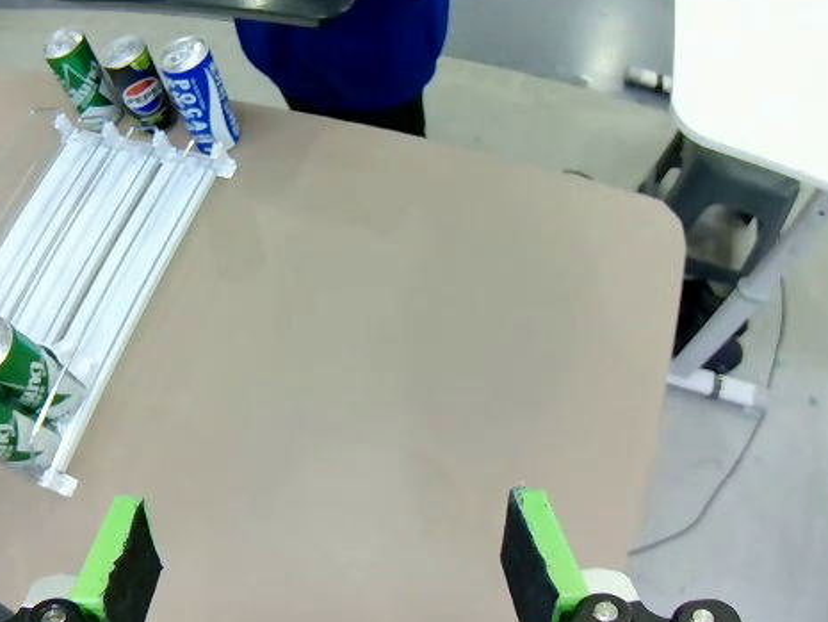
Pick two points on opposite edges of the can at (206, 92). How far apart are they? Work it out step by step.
Actual span ≈ 5.3 cm
Endpoints: (176, 105), (224, 85)
Apparent span = sqrt((224 - 176)^2 + (105 - 85)^2) = 52 px
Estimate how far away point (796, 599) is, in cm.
107.1
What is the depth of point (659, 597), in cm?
113.8
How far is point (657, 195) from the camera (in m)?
1.57
